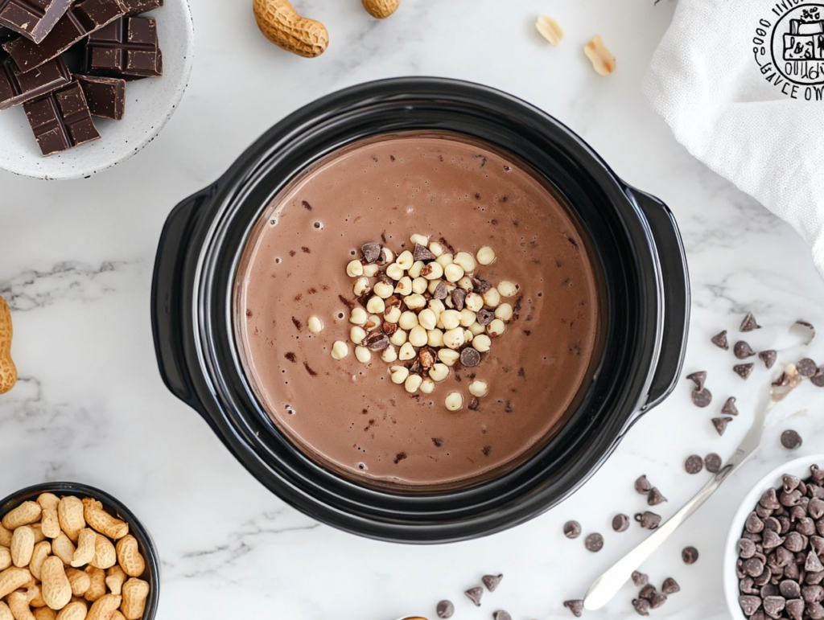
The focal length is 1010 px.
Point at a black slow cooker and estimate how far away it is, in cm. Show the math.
Location: (514, 131)
Endpoints: (151, 304), (687, 308)
Size in pixels = √((687 - 151)² + (308 - 304)²) = 536 px
Real size ≈ 29.1 cm
Depth = focal length · real size / size in pixels = 1010 · 29.1 / 536 = 54.8 cm
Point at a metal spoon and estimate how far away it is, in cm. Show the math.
Location: (677, 519)
Endpoints: (593, 608), (813, 329)
Size in pixels = √((813 - 593)² + (608 - 329)²) = 355 px
Real size ≈ 21.6 cm
Depth = focal length · real size / size in pixels = 1010 · 21.6 / 355 = 61.5 cm
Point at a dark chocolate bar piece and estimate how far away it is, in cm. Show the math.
Location: (61, 119)
Endpoints: (31, 126), (90, 112)
Size in pixels = √((90 - 31)² + (126 - 112)²) = 61 px
Real size ≈ 3.4 cm
Depth = focal length · real size / size in pixels = 1010 · 3.4 / 61 = 56.3 cm
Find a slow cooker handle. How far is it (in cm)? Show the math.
Location: (176, 297)
Endpoints: (173, 392), (181, 202)
Size in pixels = √((181 - 173)² + (392 - 202)²) = 190 px
Real size ≈ 10.3 cm
Depth = focal length · real size / size in pixels = 1010 · 10.3 / 190 = 54.8 cm
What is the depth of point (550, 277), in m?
0.58
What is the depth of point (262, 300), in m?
0.58
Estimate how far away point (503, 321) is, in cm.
58.2
